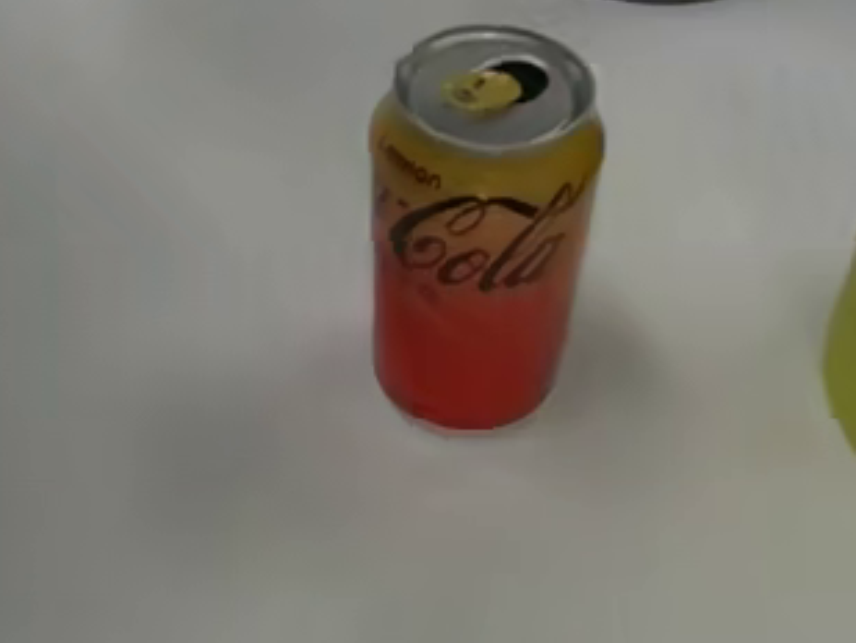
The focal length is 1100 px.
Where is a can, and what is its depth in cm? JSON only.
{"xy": [483, 231], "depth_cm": 29.2}
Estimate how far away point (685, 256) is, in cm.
42.6
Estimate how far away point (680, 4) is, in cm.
52.9
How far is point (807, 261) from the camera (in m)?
0.421
